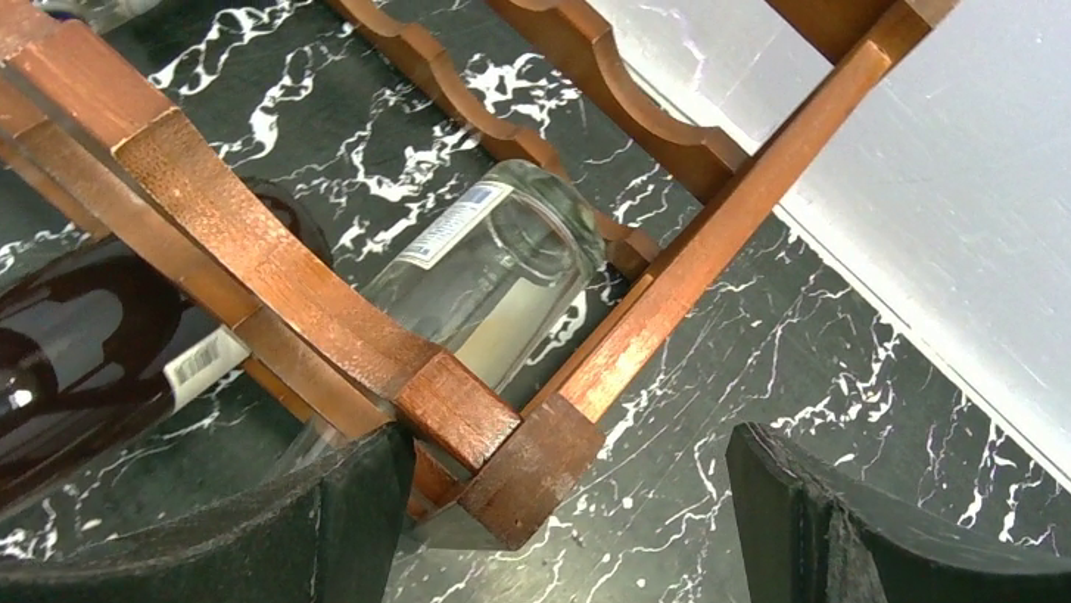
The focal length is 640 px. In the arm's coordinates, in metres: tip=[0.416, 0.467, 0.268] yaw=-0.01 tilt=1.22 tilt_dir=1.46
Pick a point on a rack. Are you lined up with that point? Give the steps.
Rack: pixel (89, 131)
Where the gripper would land, going straight down: (574, 436)
Gap right in the picture ~ -0.104 m
Gap up in the picture ~ 0.051 m
Picture right, in the arm's axes = (cos(yaw), sin(yaw)) = (cos(-0.01), sin(-0.01)) = (1.000, -0.010)
Picture up, in the arm's axes = (-sin(yaw), cos(yaw)) = (0.010, 1.000)
Move = gap right * picture right + gap up * picture up = -0.104 * (1.000, -0.010) + 0.051 * (0.010, 1.000) = (-0.103, 0.052) m
New position = tip + move = (0.416, 0.467) + (-0.103, 0.052) = (0.313, 0.519) m
Length of the move = sqrt((-0.103)**2 + 0.052**2) = 0.115 m
Lined up (within 0.02 m)? 0.115 >= 0.02, so no
